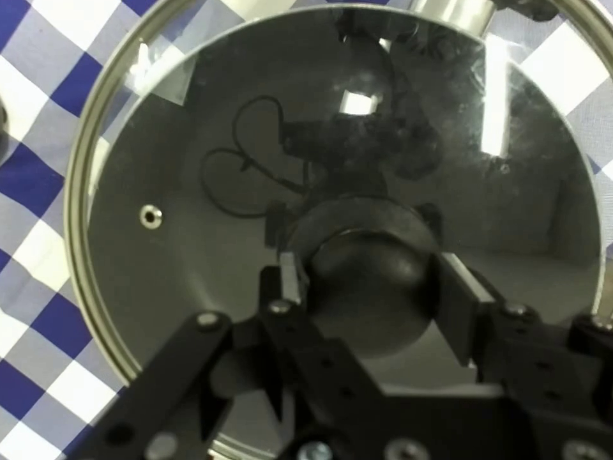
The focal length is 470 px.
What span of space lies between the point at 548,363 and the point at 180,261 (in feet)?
0.510

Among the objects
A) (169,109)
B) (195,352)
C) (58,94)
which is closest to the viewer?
(195,352)

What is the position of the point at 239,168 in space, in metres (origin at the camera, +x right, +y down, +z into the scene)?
(-0.029, -0.026, 0.202)

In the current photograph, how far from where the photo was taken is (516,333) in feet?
0.385

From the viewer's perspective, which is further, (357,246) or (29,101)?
(29,101)

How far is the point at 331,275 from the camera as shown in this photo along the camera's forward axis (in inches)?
6.18

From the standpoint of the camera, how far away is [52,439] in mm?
387

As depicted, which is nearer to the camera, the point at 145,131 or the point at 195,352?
the point at 195,352

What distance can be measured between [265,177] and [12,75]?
0.225 meters

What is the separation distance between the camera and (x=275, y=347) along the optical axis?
0.110 meters

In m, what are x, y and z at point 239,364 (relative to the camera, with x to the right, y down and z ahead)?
(-0.016, 0.033, 0.114)

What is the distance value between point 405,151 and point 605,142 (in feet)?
0.620

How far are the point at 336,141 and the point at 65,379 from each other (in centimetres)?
31.6

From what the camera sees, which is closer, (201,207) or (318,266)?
(318,266)

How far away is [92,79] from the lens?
30.7cm

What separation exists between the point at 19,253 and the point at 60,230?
4.0cm

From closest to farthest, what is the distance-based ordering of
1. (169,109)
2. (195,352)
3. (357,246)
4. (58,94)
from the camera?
(195,352) < (357,246) < (169,109) < (58,94)

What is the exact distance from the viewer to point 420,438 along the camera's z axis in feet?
0.252

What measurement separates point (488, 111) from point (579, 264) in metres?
0.076

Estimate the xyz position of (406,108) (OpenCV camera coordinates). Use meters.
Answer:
(0.040, -0.049, 0.192)

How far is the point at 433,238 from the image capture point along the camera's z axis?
0.172 m

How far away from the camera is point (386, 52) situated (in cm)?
18.9

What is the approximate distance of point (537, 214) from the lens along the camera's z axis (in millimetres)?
200
